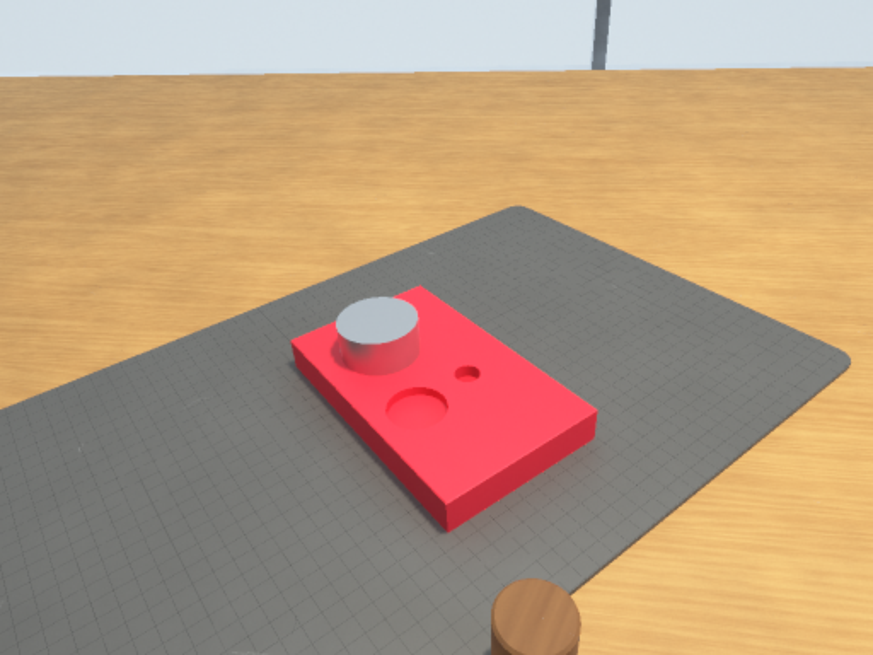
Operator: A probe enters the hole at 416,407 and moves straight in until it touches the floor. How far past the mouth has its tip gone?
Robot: roughly 0.005 m
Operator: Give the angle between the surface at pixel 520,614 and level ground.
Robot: roughly 0 degrees
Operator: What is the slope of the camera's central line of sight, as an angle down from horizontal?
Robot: roughly 35 degrees
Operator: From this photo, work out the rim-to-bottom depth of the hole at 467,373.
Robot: roughly 0.007 m
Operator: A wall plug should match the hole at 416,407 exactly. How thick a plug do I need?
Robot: roughly 0.029 m
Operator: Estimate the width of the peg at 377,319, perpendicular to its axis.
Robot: roughly 0.041 m
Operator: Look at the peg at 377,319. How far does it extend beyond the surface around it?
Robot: roughly 0.020 m
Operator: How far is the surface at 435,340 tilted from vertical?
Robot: roughly 90 degrees
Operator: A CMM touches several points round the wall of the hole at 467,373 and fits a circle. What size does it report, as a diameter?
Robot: roughly 0.013 m
